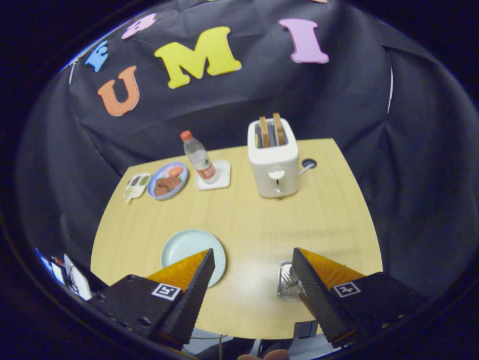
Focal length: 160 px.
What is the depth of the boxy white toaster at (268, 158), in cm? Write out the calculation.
Physical size ≈ 11.5 cm
Opposite edges: (250, 163), (299, 150)
Apparent size = √((299 - 250)² + (163 - 150)²) = 51 px
Depth = focal length · physical size / apparent size = 160 · 11.5 / 51 = 36.1 cm
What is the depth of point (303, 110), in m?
0.628
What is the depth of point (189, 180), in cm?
59.6
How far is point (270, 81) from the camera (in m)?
0.526
